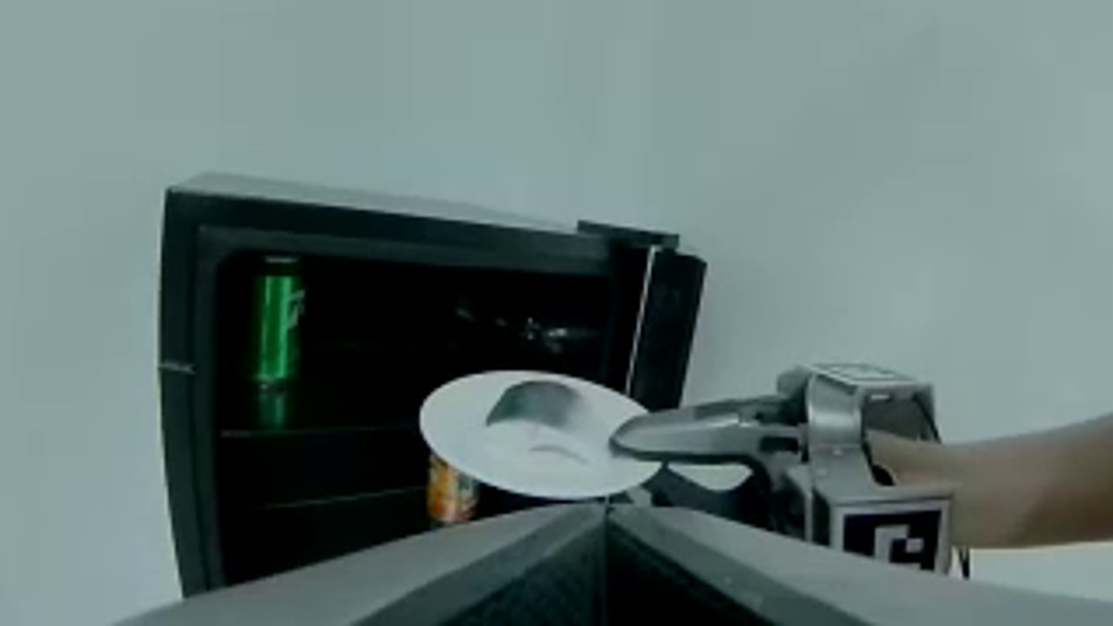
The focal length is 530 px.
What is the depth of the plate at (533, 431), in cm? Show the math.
Real size: about 11.1 cm
Edges: (425, 437), (610, 437)
Size in pixels = 610 - 425 = 185 px
Depth = focal length * real size / size in pixels = 530 * 11.1 / 185 = 31.8 cm
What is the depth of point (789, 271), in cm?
73.8
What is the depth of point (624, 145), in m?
0.898
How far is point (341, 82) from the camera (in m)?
0.607
